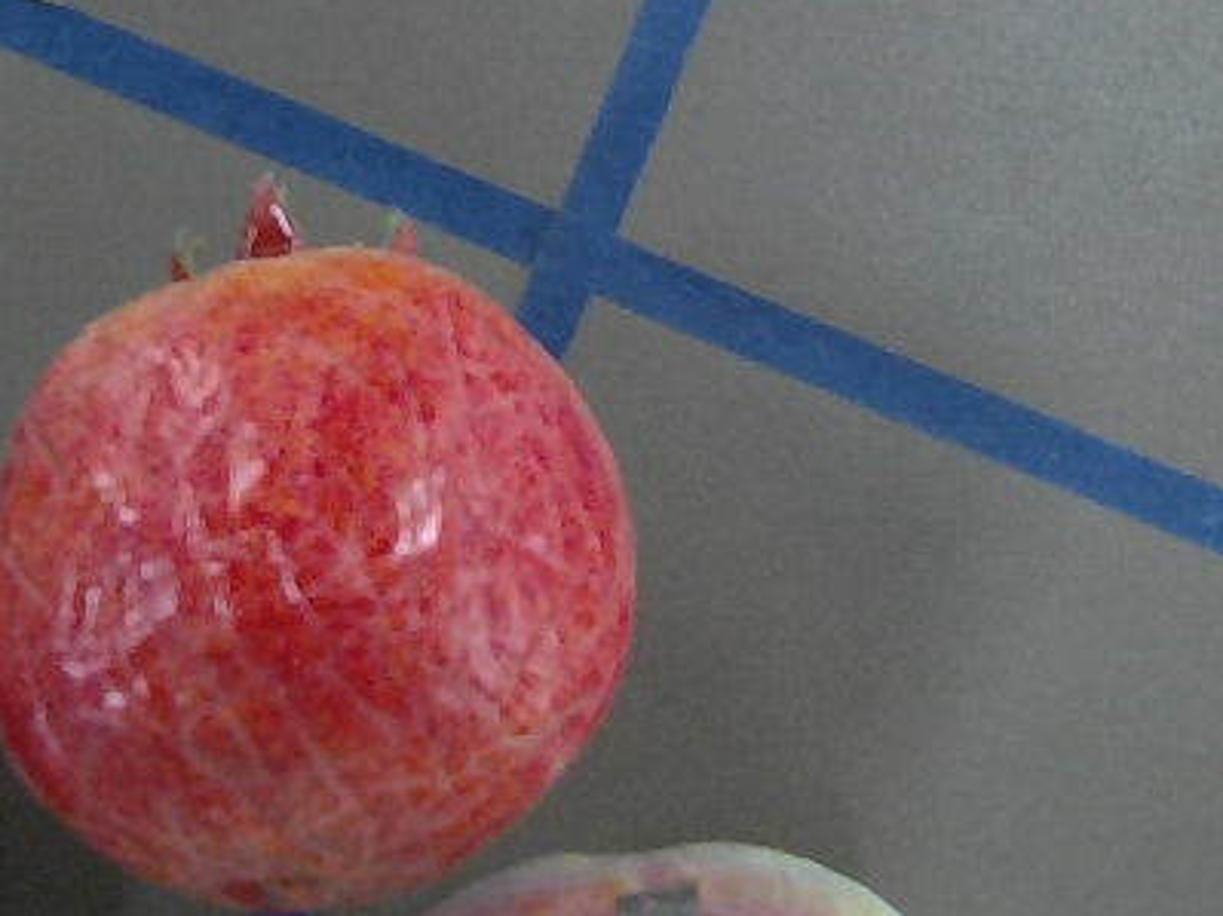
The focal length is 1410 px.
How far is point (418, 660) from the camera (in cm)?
14.1
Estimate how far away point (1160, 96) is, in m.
0.231
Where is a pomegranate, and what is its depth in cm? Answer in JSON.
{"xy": [301, 586], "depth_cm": 13.9}
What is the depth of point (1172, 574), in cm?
22.2
